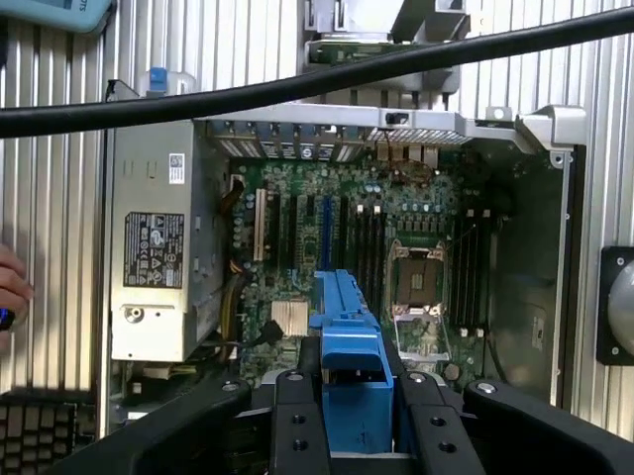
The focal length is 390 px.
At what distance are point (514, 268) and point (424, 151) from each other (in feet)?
0.551

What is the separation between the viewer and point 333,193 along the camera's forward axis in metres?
0.485

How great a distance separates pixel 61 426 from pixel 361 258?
418 millimetres

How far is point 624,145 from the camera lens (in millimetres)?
513

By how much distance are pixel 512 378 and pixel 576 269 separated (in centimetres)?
15.6

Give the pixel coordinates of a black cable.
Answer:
(297,89)

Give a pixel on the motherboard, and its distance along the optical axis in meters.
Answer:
(297, 227), 0.485 meters

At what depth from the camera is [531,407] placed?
93 millimetres

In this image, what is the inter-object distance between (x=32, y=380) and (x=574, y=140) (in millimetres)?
676

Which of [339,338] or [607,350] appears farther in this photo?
[607,350]

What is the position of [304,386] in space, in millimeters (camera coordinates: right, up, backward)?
(-3, -38, -103)

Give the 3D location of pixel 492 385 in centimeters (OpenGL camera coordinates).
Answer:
(4.7, -3.9, -10.4)

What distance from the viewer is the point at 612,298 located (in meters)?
0.511

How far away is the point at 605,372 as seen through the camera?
0.524 metres

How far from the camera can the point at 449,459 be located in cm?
7.3

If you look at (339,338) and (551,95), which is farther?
(551,95)

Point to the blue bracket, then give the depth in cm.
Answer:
[350,375], 11.6 cm

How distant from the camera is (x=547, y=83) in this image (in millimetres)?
508

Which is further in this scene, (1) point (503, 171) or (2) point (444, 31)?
(2) point (444, 31)

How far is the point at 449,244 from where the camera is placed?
0.492 m
